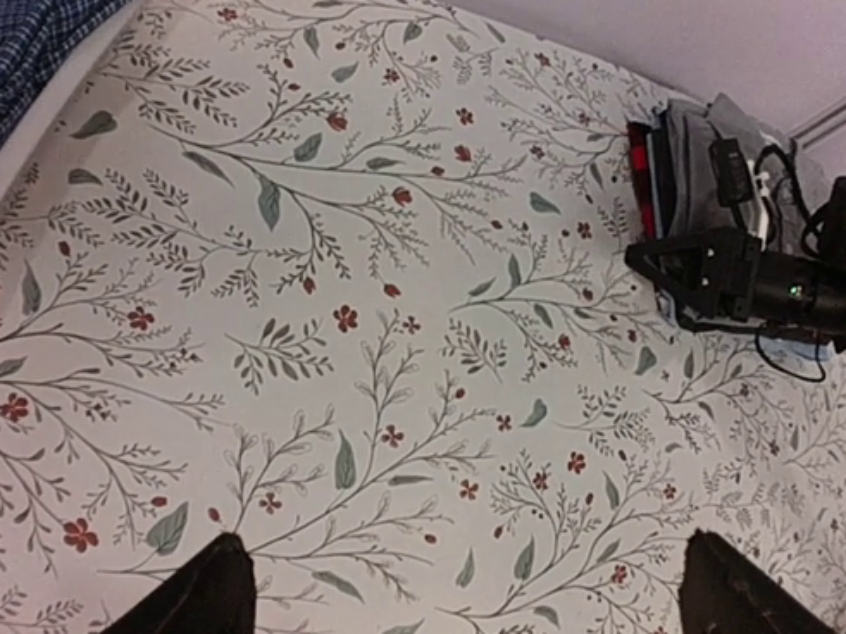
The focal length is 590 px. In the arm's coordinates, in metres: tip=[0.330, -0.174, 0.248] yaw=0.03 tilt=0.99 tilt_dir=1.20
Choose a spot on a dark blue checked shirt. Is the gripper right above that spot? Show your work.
Dark blue checked shirt: pixel (11, 7)
Where the gripper would land: (242, 528)
Error right in the picture ~ -0.224 m
Error up in the picture ~ 0.282 m
Picture right, in the arm's axes = (cos(yaw), sin(yaw)) = (cos(0.03), sin(0.03)) = (1.000, 0.030)
Picture up, in the arm's axes = (-sin(yaw), cos(yaw)) = (-0.030, 1.000)
Move = error right * picture right + error up * picture up = -0.224 * (1.000, 0.030) + 0.282 * (-0.030, 1.000) = (-0.232, 0.275) m
Target = tip + move = (0.330, -0.174) + (-0.232, 0.275) = (0.098, 0.101) m
Distance to move = sqrt((-0.232)**2 + 0.275**2) = 0.360 m
Lined up (within 0.02 m)? 0.360 >= 0.02, so no
